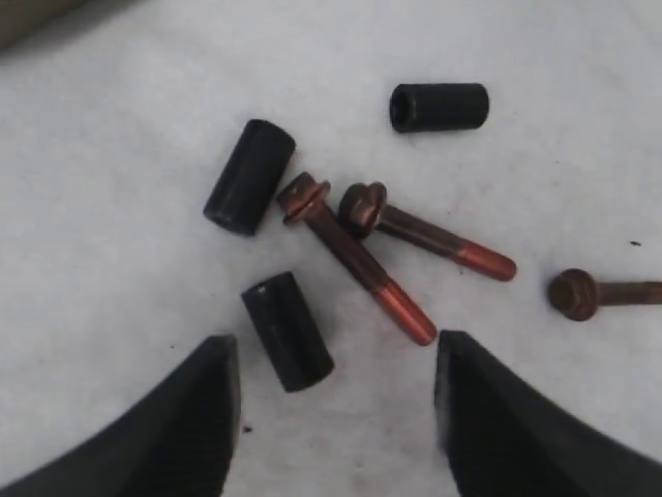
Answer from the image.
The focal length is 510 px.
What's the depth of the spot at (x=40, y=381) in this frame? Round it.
14 cm

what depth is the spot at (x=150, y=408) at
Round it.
8 cm

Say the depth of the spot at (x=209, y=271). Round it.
16 cm

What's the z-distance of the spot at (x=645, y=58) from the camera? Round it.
22 cm

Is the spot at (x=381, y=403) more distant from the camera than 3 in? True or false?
true

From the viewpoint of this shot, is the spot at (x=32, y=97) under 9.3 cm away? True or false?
false

